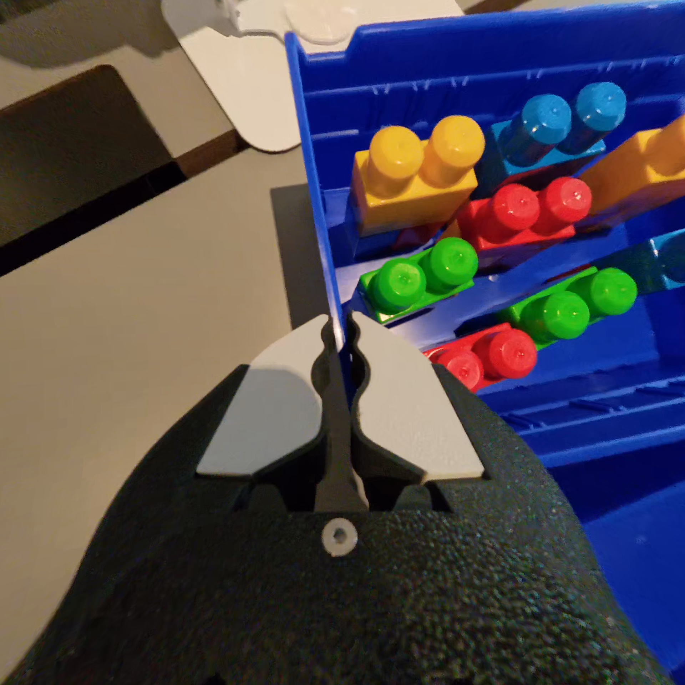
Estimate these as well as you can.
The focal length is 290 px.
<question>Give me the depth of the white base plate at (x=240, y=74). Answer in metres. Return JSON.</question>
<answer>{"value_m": 0.233}</answer>
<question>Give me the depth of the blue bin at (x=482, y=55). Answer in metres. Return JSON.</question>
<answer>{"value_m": 0.154}</answer>
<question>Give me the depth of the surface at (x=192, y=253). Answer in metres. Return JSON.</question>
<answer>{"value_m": 0.221}</answer>
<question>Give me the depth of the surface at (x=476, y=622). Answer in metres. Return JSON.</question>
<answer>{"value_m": 0.041}</answer>
